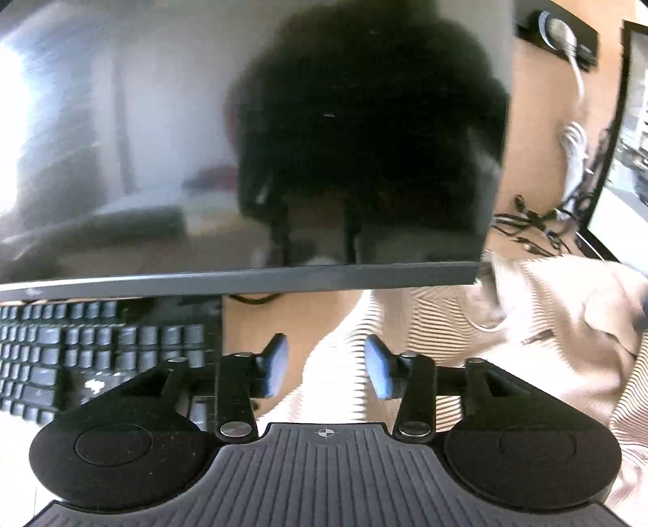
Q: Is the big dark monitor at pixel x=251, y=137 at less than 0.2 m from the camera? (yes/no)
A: yes
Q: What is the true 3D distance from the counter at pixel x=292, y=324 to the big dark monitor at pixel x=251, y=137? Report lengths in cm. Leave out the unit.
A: 18.6
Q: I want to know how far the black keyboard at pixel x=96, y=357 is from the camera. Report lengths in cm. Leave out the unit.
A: 18.8
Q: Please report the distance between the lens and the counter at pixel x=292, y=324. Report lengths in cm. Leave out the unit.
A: 28.7
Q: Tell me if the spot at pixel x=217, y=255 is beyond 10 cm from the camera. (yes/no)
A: yes
